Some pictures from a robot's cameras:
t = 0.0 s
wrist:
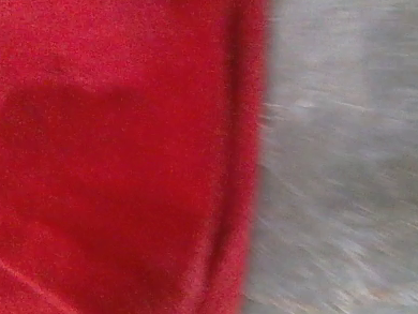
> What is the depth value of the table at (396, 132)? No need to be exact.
About 11 centimeters
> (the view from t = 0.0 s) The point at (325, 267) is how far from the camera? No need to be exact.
About 13 centimeters
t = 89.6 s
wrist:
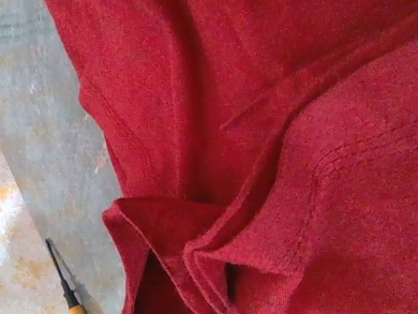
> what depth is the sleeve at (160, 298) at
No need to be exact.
About 20 centimeters
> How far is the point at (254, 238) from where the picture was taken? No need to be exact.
About 12 centimeters
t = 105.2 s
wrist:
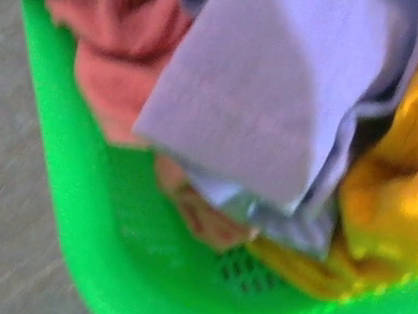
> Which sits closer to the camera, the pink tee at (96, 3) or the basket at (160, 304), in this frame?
The basket
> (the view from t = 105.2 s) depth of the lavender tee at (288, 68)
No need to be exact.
About 12 centimeters
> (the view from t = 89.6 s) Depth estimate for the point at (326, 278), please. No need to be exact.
About 14 centimeters
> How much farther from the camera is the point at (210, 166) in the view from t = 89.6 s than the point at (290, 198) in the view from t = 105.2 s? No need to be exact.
6 centimeters
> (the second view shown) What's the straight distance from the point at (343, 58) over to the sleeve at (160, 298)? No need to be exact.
About 15 centimeters
